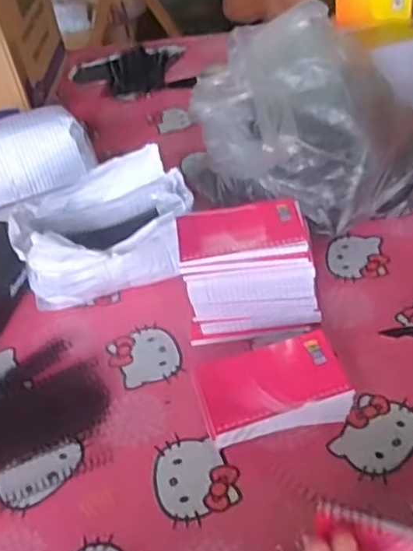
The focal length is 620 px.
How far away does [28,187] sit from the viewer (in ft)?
3.01

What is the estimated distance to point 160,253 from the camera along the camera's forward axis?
73.7 centimetres

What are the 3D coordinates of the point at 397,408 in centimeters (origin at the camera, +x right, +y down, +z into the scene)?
(18.6, 13.0, 59.6)

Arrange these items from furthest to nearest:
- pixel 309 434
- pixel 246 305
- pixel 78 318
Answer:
pixel 78 318 → pixel 246 305 → pixel 309 434

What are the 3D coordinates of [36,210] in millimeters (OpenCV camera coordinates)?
(-202, -78, 762)

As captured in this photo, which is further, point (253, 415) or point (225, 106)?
point (225, 106)

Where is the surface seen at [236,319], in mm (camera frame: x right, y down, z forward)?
(34, 48, 680)

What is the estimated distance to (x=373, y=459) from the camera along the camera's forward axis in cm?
56.0

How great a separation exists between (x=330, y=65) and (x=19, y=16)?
1.948 ft

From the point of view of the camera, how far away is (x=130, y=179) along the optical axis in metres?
0.78

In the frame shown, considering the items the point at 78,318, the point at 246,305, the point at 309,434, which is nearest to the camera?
the point at 309,434

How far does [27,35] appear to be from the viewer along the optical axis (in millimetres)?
1096

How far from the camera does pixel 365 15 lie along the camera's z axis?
1.13m

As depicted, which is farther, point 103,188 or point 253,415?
point 103,188

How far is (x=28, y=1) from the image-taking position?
1111mm

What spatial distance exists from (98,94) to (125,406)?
2.424 feet

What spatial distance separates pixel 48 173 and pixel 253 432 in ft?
1.75

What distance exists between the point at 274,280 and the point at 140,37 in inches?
87.39

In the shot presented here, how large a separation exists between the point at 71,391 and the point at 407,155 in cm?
49.8

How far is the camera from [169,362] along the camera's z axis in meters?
0.68

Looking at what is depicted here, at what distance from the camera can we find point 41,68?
3.784 feet

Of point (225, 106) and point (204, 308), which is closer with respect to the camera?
point (204, 308)

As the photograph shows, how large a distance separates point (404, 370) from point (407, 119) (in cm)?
34.1
